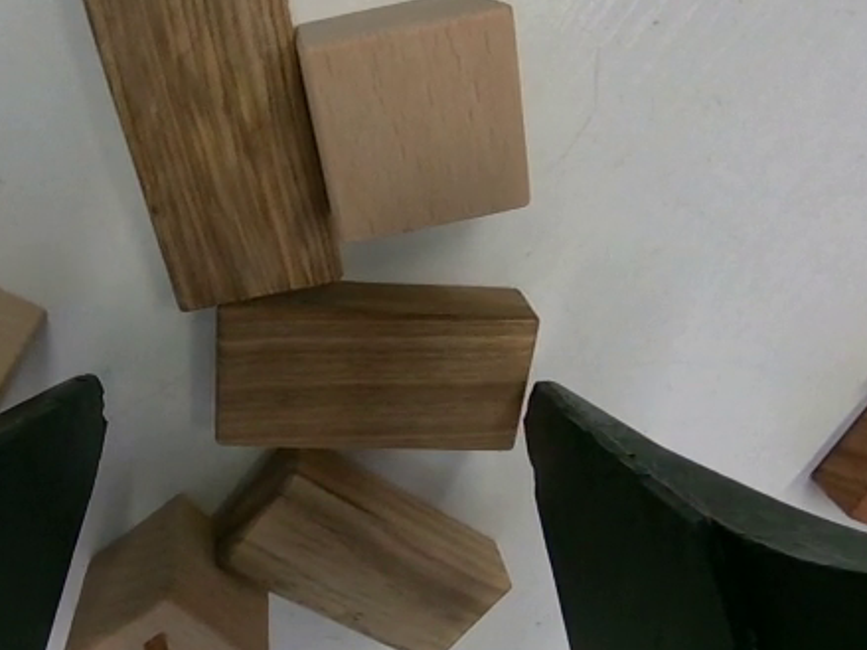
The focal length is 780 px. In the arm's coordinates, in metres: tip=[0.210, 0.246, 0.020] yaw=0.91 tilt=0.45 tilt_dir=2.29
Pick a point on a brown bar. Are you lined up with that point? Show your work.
Brown bar: at (374, 370)
Where the gripper would land: (311, 396)
Error right in the picture ≈ 0.012 m
Error up in the picture ≈ 0.007 m
Picture right, in the arm's axes = (cos(yaw), sin(yaw)) = (cos(0.91), sin(0.91)) = (0.614, 0.790)
Picture up, in the arm's axes = (-sin(yaw), cos(yaw)) = (-0.790, 0.614)
Move = error right * picture right + error up * picture up = 0.012 * (0.614, 0.790) + 0.007 * (-0.790, 0.614) = (0.002, 0.014) m
Target = tip + move = (0.210, 0.246) + (0.002, 0.014) = (0.212, 0.260) m
Distance to move = sqrt(0.002^2 + 0.014^2) = 0.014 m
Lined up (within 0.02 m)? 0.014 < 0.02, so yes
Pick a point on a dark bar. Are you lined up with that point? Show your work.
Dark bar: at (206, 109)
Where the gripper would land: (311, 396)
Error right in the picture ≈ -0.015 m
Error up in the picture ≈ 0.055 m
Picture right, in the arm's axes = (cos(yaw), sin(yaw)) = (cos(0.91), sin(0.91)) = (0.614, 0.790)
Picture up, in the arm's axes = (-sin(yaw), cos(yaw)) = (-0.790, 0.614)
Move = error right * picture right + error up * picture up = -0.015 * (0.614, 0.790) + 0.055 * (-0.790, 0.614) = (-0.053, 0.022) m
Target = tip + move = (0.210, 0.246) + (-0.053, 0.022) = (0.157, 0.268) m
Distance to move = sqrt((-0.053)^2 + 0.022^2) = 0.057 m
Lined up (within 0.02 m)? 0.057 >= 0.02, so no
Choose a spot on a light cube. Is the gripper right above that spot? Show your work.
Light cube: at (413, 109)
Where the gripper would land: (311, 396)
Error right in the picture ≈ 0.015 m
Error up in the picture ≈ 0.057 m
Picture right, in the arm's axes = (cos(yaw), sin(yaw)) = (cos(0.91), sin(0.91)) = (0.614, 0.790)
Picture up, in the arm's axes = (-sin(yaw), cos(yaw)) = (-0.790, 0.614)
Move = error right * picture right + error up * picture up = 0.015 * (0.614, 0.790) + 0.057 * (-0.790, 0.614) = (-0.036, 0.047) m
Target = tip + move = (0.210, 0.246) + (-0.036, 0.047) = (0.174, 0.293) m
Distance to move = sqrt((-0.036)^2 + 0.047^2) = 0.059 m
Lined up (within 0.02 m)? 0.059 >= 0.02, so no
